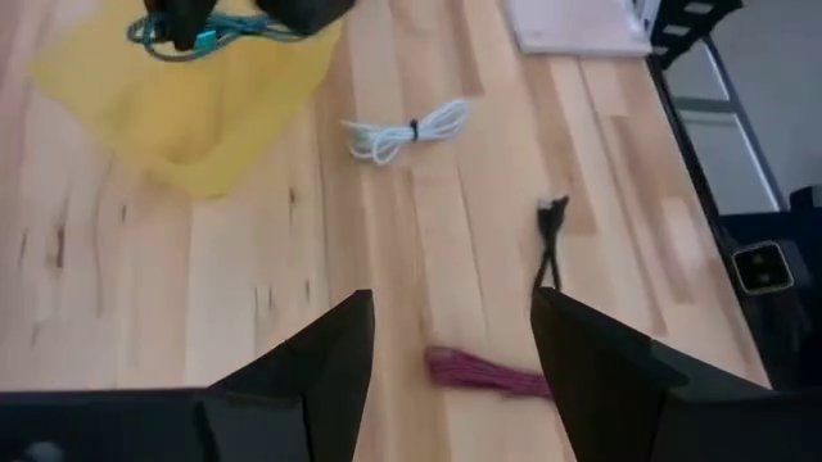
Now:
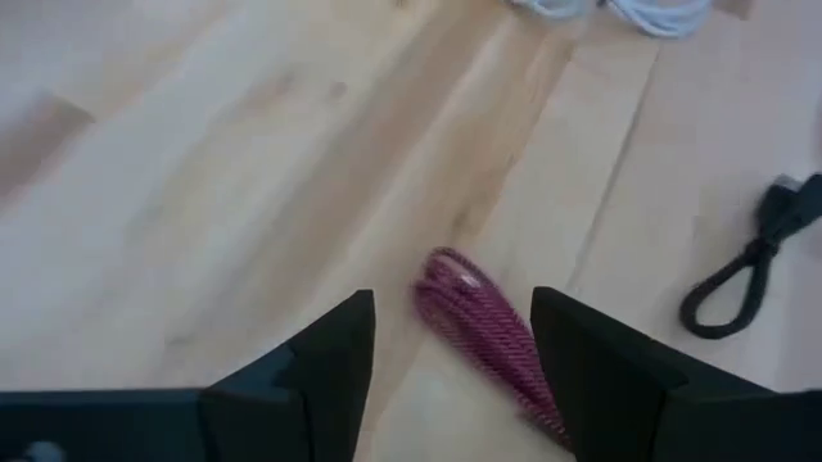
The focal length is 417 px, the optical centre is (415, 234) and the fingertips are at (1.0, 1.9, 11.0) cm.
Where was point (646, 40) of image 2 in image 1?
[443, 140]
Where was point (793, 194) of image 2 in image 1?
[549, 209]
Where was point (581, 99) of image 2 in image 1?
[433, 203]
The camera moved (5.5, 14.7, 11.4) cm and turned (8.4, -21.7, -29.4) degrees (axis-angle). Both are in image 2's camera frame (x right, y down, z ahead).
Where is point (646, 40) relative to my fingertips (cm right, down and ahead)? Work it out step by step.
Match in image 1: (443, 140)
Lens distortion: small
With the camera's turn undone = (443, 140) rotated by (-8.4, 21.7, 29.4) degrees = (638, 264)
Disparity in y = 264 − 40 = 224 px
Pixels from centre = 264 − 234 = 30 px
Depth = (focal length × move down − pixels from centre × move ahead) / disparity = (417 × 14.7 − 30 × 11.4) / 224 = (6129.9 − 342) / 224 = 5787.9 / 224 = 25.8 cm
Right of the camera ≈ 14.5 cm
Down from the camera ≈ -12.2 cm
From the fingertips = (right, down, depth) − fingertips = (14.5, -12.2, 25.8) − (1.0, 1.9, 11.0) = (13.5, -14.1, 14.8) cm
Between the fingers? no
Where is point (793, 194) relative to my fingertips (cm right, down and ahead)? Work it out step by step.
Match in image 1: (549, 209)
Lens distortion: small
With the camera's turn undone = (549, 209) rotated by (-8.4, 21.7, 29.4) degrees = (731, 403)
Disparity in y = 403 − 194 = 209 px
Pixels from centre = 403 − 234 = 169 px
Depth = (focal length × move down − pixels from centre × move ahead) / disparity = (417 × 14.7 − 169 × 11.4) / 209 = (6129.9 − 1926.6) / 209 = 4203.3 / 209 = 20.1 cm
Right of the camera ≈ 18.5 cm
Down from the camera ≈ -2.0 cm
From the fingertips = (right, down, depth) − fingertips = (18.5, -2.0, 20.1) − (1.0, 1.9, 11.0) = (17.5, -3.9, 9.1) cm
Between the fingers? no
